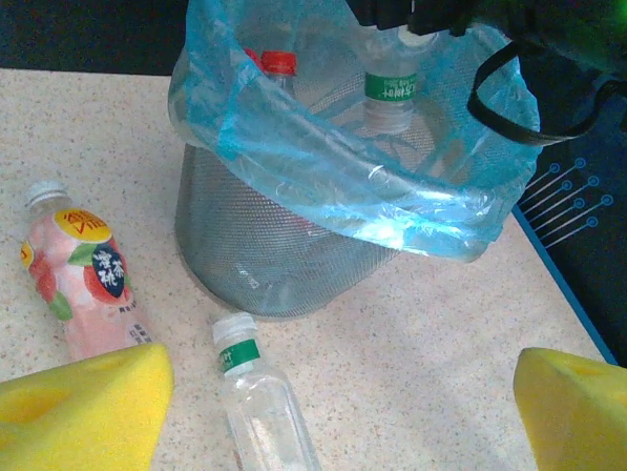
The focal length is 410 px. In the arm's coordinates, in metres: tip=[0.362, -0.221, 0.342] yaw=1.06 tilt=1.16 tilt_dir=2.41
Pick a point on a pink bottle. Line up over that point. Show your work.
Pink bottle: pixel (76, 263)
Where the gripper would land: below the picture
Error right in the picture ≈ -0.107 m
Error up in the picture ≈ 0.133 m
Picture right, in the arm's axes = (cos(yaw), sin(yaw)) = (cos(1.06), sin(1.06)) = (0.489, 0.872)
Picture up, in the arm's axes = (-sin(yaw), cos(yaw)) = (-0.872, 0.489)
Move = error right × picture right + error up × picture up = -0.107 × (0.489, 0.872) + 0.133 × (-0.872, 0.489) = (-0.168, -0.028) m
New position = tip + move = (0.362, -0.221) + (-0.168, -0.028) = (0.194, -0.249) m
Length of the move = √((-0.168)² + (-0.028)²) = 0.170 m
Lined up before moving (within 0.02 m)? 0.170 ≥ 0.02, so no
